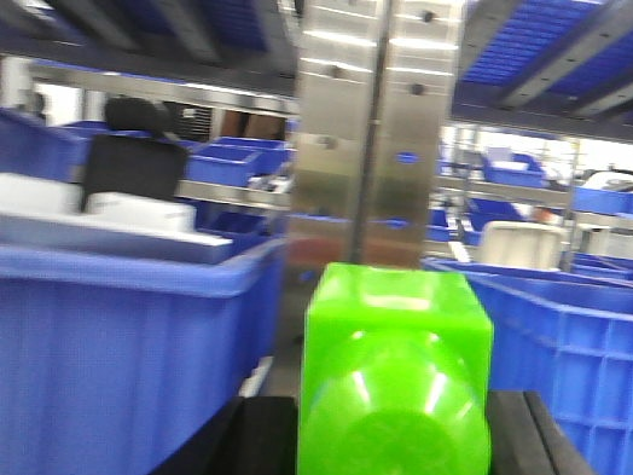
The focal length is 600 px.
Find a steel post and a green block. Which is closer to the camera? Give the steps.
Steel post: pixel (376, 134), depth ≈ 41.1 cm
Green block: pixel (398, 351), depth ≈ 8.7 cm
Compare the depths: 8.7 < 41.1
Closer: green block
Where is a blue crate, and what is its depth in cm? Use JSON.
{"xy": [628, 364], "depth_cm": 40.7}
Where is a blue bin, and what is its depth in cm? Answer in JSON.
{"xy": [134, 351], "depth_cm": 35.9}
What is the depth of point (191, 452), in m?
0.087
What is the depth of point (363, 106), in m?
0.404
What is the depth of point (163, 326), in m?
0.357
